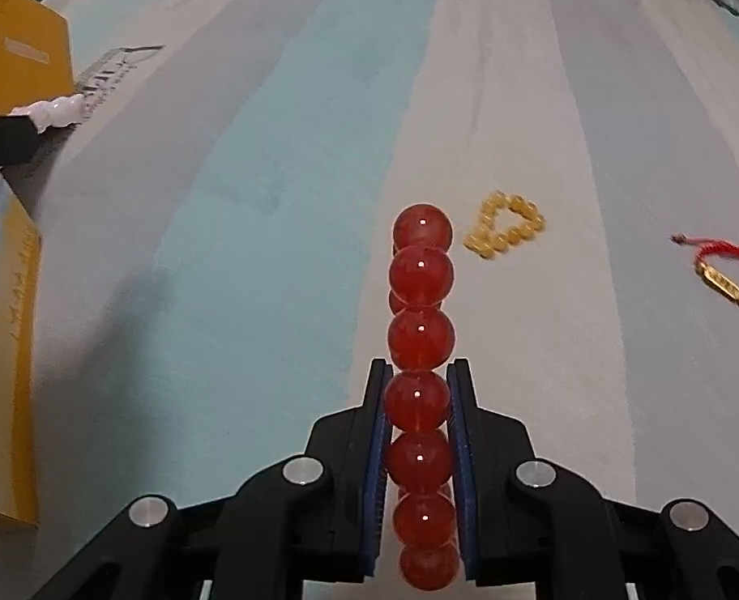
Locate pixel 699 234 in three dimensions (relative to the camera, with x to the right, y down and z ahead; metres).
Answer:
(0.227, -0.042, 0.288)

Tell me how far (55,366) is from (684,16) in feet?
2.672

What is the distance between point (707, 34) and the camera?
486 mm

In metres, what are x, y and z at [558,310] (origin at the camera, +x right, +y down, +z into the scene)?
(0.107, 0.007, 0.268)

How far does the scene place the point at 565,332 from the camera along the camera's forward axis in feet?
0.856

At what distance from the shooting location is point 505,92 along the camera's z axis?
0.400 metres

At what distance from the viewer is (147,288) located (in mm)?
300

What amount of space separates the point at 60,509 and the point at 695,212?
1.495 ft

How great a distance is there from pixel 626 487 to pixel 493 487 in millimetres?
183

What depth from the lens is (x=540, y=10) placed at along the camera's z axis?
0.509 meters

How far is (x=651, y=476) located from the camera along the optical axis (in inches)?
8.29

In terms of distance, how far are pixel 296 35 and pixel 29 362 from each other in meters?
0.426

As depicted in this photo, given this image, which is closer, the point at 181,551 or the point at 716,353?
the point at 181,551

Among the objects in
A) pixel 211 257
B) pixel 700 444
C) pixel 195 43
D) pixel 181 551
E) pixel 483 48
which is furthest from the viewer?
pixel 195 43

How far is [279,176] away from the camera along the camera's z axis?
1.145ft

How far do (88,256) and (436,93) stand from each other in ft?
1.029

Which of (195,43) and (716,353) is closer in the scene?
(716,353)

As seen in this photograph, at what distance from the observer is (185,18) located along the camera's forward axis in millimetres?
568

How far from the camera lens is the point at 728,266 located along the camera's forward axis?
0.270 metres

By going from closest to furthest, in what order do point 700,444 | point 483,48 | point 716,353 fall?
1. point 700,444
2. point 716,353
3. point 483,48

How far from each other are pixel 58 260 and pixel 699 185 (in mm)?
493

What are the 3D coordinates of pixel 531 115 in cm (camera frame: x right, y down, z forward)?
(13.3, -15.3, 37.8)

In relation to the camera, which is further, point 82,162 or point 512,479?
point 82,162
